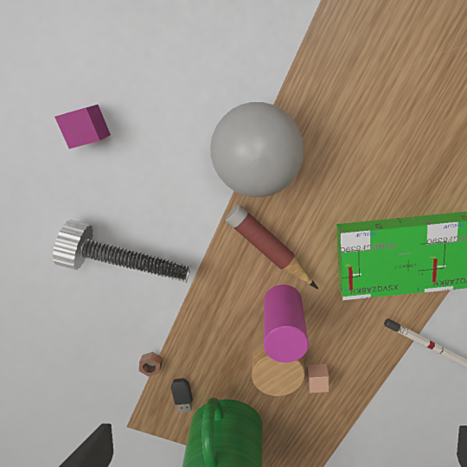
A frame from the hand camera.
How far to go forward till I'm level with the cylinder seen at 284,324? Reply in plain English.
Looking down the gripper's axis, the fingertips are behind the cylinder seen at 284,324 by 0.202 m.

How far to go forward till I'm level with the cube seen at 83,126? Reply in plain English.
Looking down the gripper's axis, the fingertips are behind the cube seen at 83,126 by 0.206 m.

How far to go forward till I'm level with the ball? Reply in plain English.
Looking down the gripper's axis, the fingertips are behind the ball by 0.170 m.

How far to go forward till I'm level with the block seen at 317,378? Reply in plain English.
Looking down the gripper's axis, the fingertips are behind the block seen at 317,378 by 0.265 m.

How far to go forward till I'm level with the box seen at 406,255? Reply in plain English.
Looking down the gripper's axis, the fingertips are behind the box seen at 406,255 by 0.238 m.

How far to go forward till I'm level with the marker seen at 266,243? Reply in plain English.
Looking down the gripper's axis, the fingertips are behind the marker seen at 266,243 by 0.236 m.

